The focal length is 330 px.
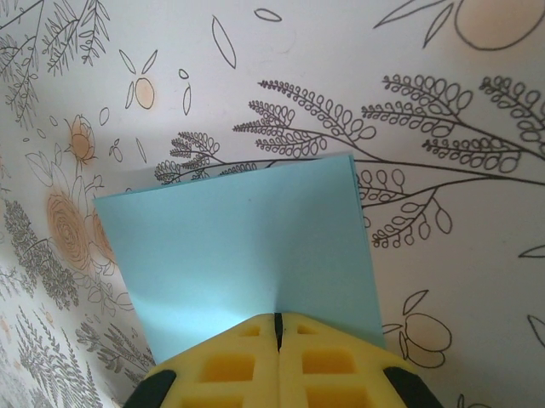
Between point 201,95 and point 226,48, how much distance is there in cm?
1.4

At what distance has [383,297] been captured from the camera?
0.07 m

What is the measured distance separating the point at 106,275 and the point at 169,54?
0.11m

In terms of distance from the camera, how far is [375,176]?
0.07 meters

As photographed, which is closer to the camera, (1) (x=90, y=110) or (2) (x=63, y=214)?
(1) (x=90, y=110)

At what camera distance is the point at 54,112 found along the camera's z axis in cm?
13.6

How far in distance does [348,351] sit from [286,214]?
3.4 cm

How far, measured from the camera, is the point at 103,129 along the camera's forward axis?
11.9cm

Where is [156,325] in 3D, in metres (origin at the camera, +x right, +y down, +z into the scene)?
(-0.048, 0.049, 0.133)

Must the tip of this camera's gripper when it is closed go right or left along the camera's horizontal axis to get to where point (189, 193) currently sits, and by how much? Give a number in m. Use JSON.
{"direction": "left", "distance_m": 0.026}

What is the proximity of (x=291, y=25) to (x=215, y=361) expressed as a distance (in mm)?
73

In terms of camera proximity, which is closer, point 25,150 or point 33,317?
point 25,150

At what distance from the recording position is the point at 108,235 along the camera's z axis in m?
0.13

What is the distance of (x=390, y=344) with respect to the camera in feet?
0.25

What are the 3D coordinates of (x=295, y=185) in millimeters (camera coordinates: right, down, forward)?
(5, -4, 78)

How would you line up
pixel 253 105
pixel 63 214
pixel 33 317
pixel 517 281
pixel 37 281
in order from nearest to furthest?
pixel 517 281, pixel 253 105, pixel 63 214, pixel 37 281, pixel 33 317

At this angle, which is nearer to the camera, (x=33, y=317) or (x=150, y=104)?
(x=150, y=104)

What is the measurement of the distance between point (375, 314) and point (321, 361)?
16 mm

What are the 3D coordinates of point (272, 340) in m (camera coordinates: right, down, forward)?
(0.000, 0.031, 0.074)

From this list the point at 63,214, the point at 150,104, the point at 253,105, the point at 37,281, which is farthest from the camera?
the point at 37,281

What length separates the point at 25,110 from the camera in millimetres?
151

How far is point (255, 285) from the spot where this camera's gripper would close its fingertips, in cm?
1.4

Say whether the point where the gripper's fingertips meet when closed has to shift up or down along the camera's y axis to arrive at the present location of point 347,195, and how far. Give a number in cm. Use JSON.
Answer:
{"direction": "up", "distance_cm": 3.7}

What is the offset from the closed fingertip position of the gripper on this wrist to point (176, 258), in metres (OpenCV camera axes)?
(-0.034, -0.017, 0.018)

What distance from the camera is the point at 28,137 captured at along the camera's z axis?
0.515 ft

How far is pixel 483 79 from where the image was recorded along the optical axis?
0.05 metres
